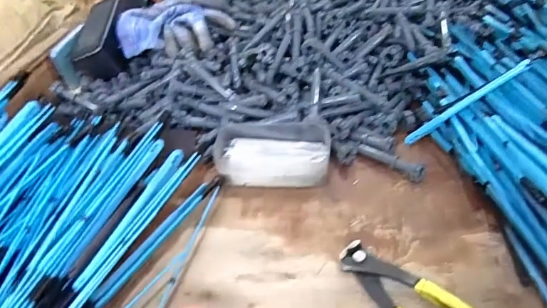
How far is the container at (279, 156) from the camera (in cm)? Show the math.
Edges: (212, 152), (330, 152)
Physical size ≈ 12.4 cm
Size in the image = 330 − 212 = 118 px
Focal length ≈ 420 px
Depth = focal length × physical size ÷ size in the image = 420 × 12.4 ÷ 118 = 44.1 cm
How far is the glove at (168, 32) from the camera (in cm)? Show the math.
Edges: (115, 31), (235, 25)
Physical size ≈ 16.2 cm
Size in the image = √((235 − 115)² + (31 − 25)²) = 120 px
Depth = focal length × physical size ÷ size in the image = 420 × 16.2 ÷ 120 = 56.7 cm
